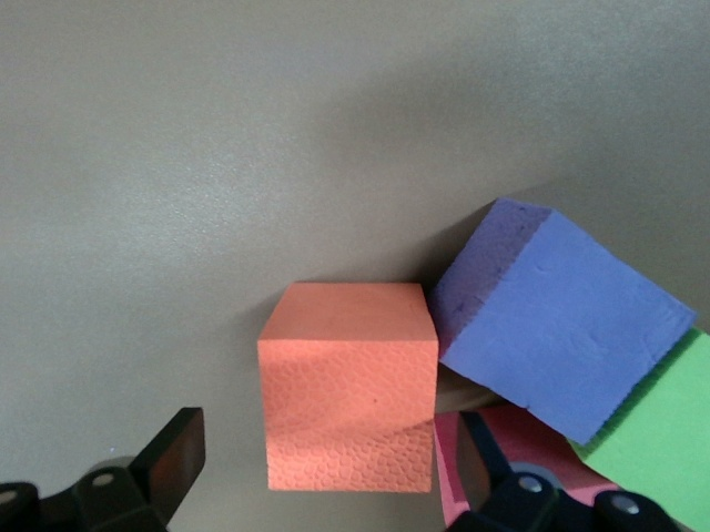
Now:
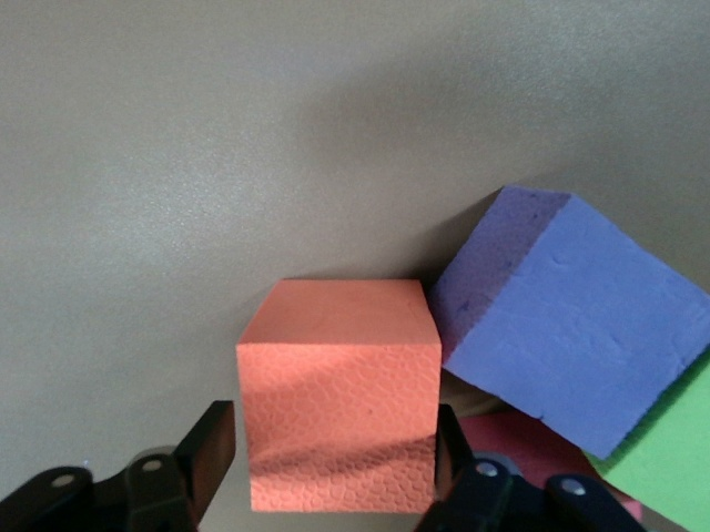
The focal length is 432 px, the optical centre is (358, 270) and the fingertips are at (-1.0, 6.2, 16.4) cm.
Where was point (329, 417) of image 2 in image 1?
[338, 406]
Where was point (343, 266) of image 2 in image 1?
[351, 271]
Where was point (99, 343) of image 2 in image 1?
[126, 339]
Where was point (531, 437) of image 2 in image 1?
[521, 426]
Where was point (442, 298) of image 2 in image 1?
[440, 300]
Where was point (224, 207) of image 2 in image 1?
[242, 216]
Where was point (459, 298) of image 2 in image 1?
[456, 300]
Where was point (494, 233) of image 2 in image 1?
[487, 242]
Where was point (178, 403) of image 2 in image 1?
[197, 396]
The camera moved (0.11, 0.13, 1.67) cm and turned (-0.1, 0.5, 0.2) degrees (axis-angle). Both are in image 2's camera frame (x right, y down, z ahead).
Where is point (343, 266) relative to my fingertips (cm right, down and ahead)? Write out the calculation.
Match in image 1: (351, 271)
Lens distortion: small
With the camera's turn undone = (351, 271) rotated by (0.1, -0.5, -0.2) degrees = (347, 270)
Shift in x = 347 - 343 = 4 px, too small to triangulate
Depth by eye ≈ 18.0 cm
Right of the camera = (x - centre x) · depth / focal length = (343 - 358) · 18.0 / 432 = -0.6 cm
Down from the camera = (y - centre y) · depth / focal length = (266 - 270) · 18.0 / 432 = -0.2 cm
Offset = (right, down, depth) - fingertips = (-0.6, -0.2, 18.0) - (-1.0, 6.2, 16.4) = (0.4, -6.4, 1.6) cm
Between the fingers? no
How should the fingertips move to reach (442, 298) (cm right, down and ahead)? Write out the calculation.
Match in image 1: (440, 300)
Lens distortion: small
With the camera's turn undone = (440, 300) rotated by (0.1, -0.5, -0.2) degrees = (436, 299)
Shift in x = 436 - 442 = -6 px, too small to triangulate
Depth by eye ≈ 16.3 cm
Right of the camera = (x - centre x) · depth / focal length = (442 - 358) · 16.3 / 432 = 3.2 cm
Down from the camera = (y - centre y) · depth / focal length = (298 - 270) · 16.3 / 432 = 1.1 cm
Offset = (right, down, depth) - fingertips = (3.2, 1.1, 16.3) - (-1.0, 6.2, 16.4) = (4.2, -5.1, -0.1) cm
Between the fingers? no
